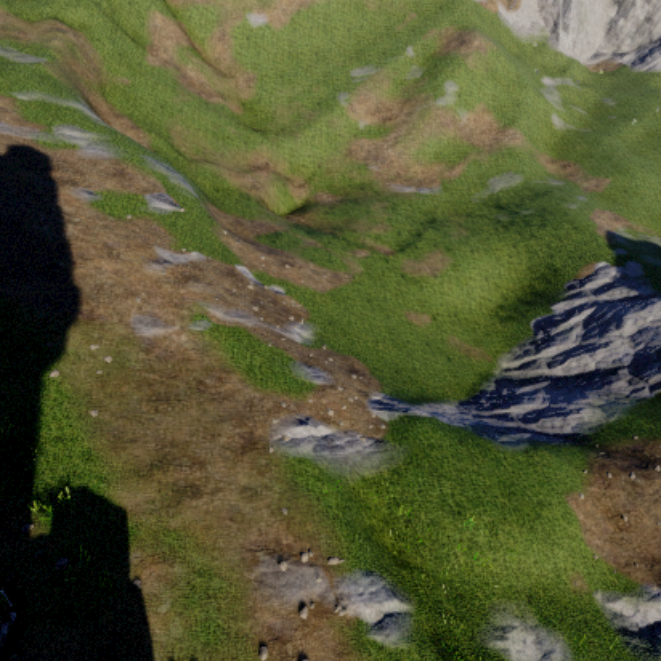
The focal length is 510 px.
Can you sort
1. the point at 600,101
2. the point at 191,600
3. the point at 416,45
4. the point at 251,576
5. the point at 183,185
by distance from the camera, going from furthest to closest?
the point at 600,101, the point at 416,45, the point at 183,185, the point at 251,576, the point at 191,600

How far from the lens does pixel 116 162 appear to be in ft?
99.8

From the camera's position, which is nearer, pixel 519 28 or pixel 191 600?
pixel 191 600

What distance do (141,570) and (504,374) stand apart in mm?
24001

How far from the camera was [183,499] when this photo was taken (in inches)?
641

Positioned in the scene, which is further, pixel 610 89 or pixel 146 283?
pixel 610 89

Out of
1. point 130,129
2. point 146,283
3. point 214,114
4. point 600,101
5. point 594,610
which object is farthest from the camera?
point 600,101

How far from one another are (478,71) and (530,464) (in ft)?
154

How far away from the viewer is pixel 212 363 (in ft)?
71.4

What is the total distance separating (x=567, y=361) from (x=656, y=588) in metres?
16.0

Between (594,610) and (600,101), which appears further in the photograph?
(600,101)

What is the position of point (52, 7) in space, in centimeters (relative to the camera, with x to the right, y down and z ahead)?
(-2056, -2411, 4248)

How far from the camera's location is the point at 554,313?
114 feet

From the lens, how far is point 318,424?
20.8 m

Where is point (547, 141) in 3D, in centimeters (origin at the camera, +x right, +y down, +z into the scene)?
(2364, -2022, 5418)

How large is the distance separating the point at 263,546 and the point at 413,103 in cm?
4794

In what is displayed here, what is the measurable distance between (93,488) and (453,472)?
12677 millimetres

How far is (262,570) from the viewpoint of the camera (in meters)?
15.0

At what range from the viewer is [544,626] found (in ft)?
51.8

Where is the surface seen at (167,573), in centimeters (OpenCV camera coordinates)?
(-437, 668, 1429)

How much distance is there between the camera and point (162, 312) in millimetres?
23040

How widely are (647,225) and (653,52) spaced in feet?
110

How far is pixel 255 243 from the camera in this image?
35.0 m
